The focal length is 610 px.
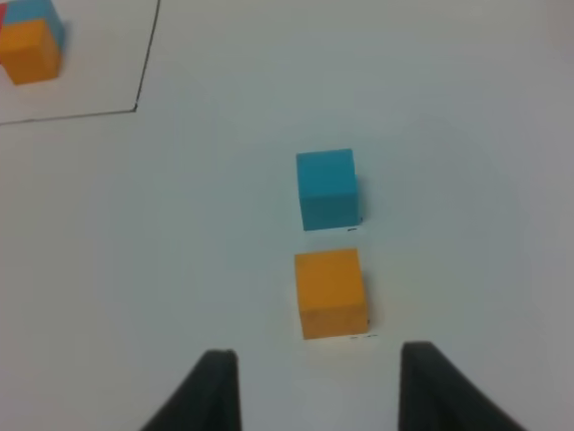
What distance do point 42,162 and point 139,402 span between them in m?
0.24

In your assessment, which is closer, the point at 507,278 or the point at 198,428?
the point at 198,428

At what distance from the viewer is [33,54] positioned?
55.9cm

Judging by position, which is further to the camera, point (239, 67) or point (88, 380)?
point (239, 67)

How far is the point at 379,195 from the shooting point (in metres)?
0.46

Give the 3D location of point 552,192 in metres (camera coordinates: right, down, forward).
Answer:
(0.193, -0.016, 0.446)

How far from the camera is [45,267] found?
44.6cm

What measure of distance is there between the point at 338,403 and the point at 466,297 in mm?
111

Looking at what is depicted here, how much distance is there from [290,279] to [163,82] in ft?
0.81

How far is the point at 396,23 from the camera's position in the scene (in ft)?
1.93

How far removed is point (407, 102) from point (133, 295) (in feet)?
0.90

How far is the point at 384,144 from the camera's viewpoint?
49.1cm

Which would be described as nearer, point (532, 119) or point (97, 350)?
point (97, 350)

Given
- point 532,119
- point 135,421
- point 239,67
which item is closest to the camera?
point 135,421

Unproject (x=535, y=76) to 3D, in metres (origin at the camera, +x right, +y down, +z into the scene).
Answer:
(0.212, -0.118, 0.525)

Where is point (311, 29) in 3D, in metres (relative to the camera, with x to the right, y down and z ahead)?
(0.023, -0.180, 0.596)

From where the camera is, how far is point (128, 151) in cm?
51.4

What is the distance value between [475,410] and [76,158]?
47.6 centimetres

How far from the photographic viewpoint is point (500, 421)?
0.285 ft

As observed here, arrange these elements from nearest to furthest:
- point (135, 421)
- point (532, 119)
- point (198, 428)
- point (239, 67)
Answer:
1. point (198, 428)
2. point (135, 421)
3. point (532, 119)
4. point (239, 67)

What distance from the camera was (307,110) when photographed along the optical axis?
52.5 cm

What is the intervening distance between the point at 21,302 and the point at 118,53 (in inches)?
10.87

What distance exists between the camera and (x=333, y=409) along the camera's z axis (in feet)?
1.19
